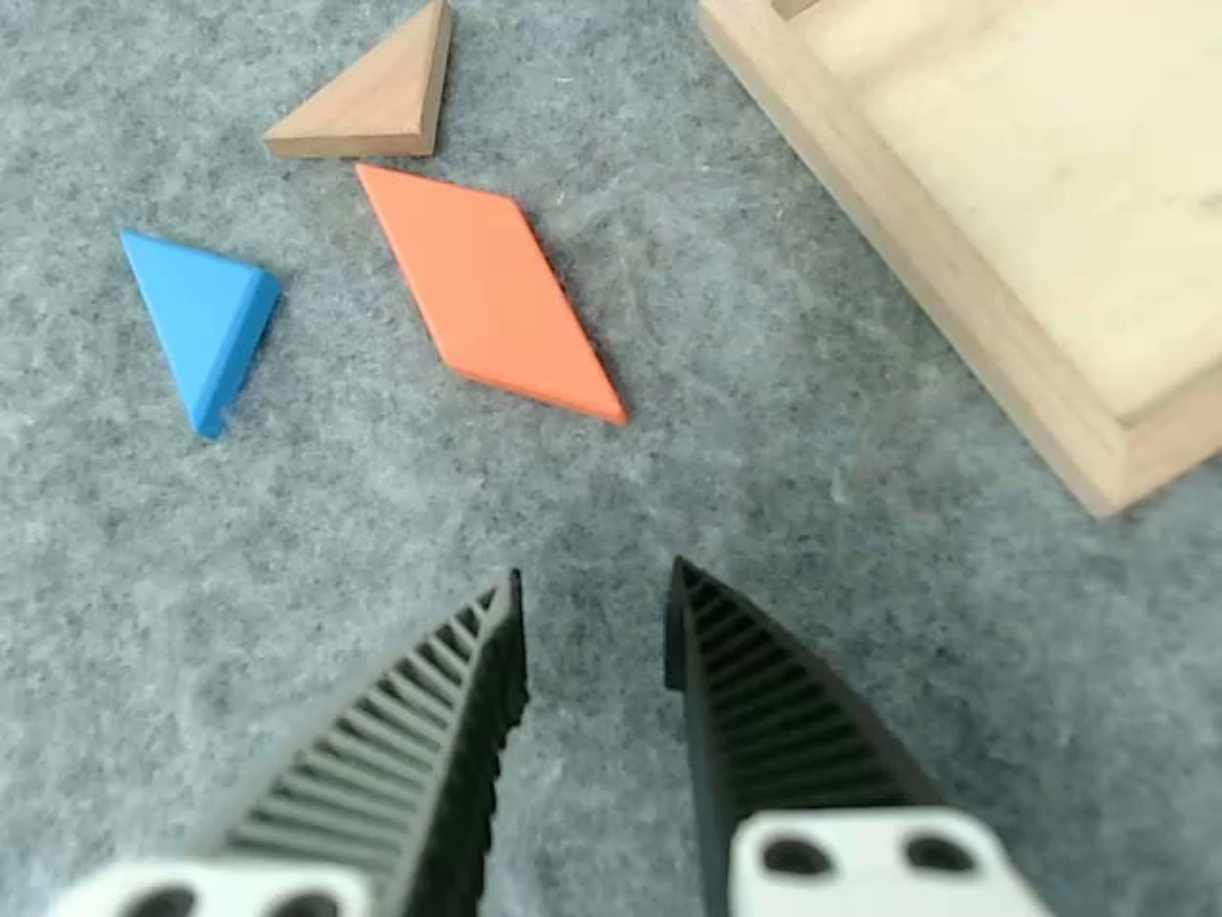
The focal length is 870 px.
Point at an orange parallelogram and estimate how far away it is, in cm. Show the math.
Position in the image: (489, 289)
Endpoints: (428, 326), (548, 263)
Span in pixels = √((548 − 428)² + (326 − 263)²) = 136 px
True span ≈ 2.7 cm
Depth = focal length × true span / span in pixels = 870 × 2.7 / 136 = 17.3 cm
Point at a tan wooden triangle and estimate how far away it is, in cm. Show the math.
Position in the image: (375, 100)
Endpoints: (350, 65), (421, 155)
Span in pixels = √((421 − 350)² + (155 − 65)²) = 115 px
True span ≈ 2.6 cm
Depth = focal length × true span / span in pixels = 870 × 2.6 / 115 = 19.7 cm
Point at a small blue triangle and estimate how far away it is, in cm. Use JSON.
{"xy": [201, 314], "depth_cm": 18.3}
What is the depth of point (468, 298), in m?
0.174
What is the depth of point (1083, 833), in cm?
14.6
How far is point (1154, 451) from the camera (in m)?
0.144
